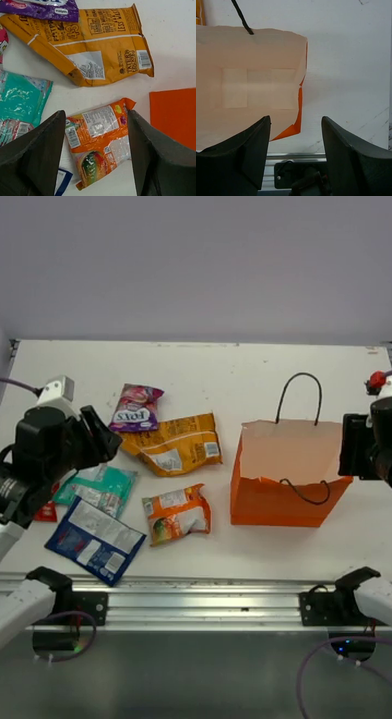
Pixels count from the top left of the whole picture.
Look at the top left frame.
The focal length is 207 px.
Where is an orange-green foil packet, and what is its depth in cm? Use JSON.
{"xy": [97, 142], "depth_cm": 37.2}
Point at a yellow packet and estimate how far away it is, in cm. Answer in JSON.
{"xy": [94, 44], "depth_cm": 40.6}
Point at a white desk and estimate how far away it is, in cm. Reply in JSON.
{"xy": [189, 12], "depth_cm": 59.2}
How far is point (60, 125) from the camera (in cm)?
12.3
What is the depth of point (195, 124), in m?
0.367
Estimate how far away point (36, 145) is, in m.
0.083
